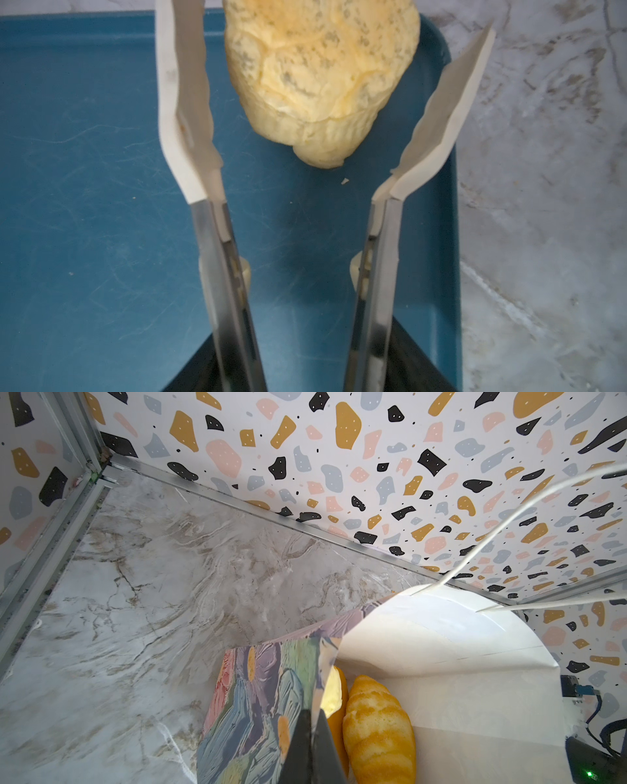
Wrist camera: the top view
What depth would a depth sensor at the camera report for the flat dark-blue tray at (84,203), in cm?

13.6 cm.

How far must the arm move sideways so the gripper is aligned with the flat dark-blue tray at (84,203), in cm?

Left by 13.7 cm.

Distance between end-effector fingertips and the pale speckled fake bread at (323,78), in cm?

9.2 cm.

